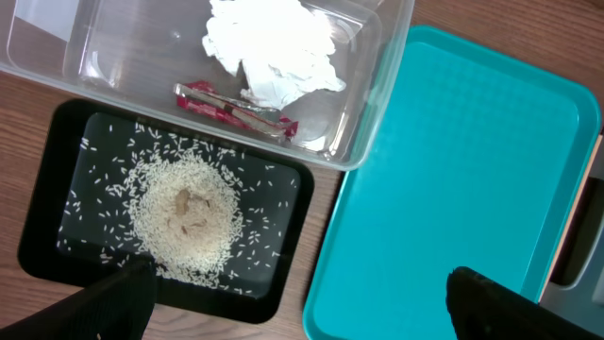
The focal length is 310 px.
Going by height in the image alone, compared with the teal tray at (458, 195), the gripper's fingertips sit lower.
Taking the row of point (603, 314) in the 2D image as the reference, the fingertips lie above it.
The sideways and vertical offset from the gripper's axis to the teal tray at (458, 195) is 20.0 cm right and 12.9 cm down.
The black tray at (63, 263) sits 37.2 cm from the gripper's fingertips.
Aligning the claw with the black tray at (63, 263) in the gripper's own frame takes 26.9 cm left and 17.2 cm down.
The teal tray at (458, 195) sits 36.0 cm from the gripper's fingertips.
